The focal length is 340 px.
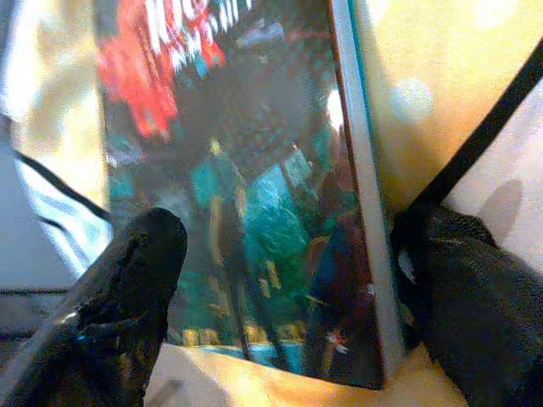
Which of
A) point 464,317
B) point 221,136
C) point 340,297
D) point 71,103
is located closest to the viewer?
point 464,317

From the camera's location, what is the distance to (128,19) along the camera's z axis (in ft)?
0.534

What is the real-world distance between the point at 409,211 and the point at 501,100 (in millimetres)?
34

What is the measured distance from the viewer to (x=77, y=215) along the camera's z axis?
0.210 meters

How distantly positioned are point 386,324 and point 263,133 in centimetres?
6.5

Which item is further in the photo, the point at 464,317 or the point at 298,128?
the point at 298,128

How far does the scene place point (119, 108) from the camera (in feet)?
0.558

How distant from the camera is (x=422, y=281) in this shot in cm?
8.5

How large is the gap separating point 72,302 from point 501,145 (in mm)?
101

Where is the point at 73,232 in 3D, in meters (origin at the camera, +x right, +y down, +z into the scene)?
(-0.124, 0.021, 0.214)

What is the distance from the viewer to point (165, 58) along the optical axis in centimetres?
14.3

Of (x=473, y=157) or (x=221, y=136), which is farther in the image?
(x=221, y=136)

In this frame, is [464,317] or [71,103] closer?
[464,317]

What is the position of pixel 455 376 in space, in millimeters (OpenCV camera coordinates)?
(40, 39, 75)

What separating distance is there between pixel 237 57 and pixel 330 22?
1.44 inches

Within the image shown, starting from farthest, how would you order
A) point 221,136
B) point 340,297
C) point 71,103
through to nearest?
point 71,103, point 221,136, point 340,297

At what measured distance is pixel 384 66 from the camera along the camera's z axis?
0.326 ft

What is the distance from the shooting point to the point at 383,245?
0.092m

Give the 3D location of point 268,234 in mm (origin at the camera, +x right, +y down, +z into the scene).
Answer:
(-1, 11, 111)

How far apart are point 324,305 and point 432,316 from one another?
0.028 meters

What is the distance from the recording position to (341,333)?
3.71 inches

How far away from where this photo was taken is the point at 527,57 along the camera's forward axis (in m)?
0.077

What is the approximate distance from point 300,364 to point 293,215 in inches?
1.81
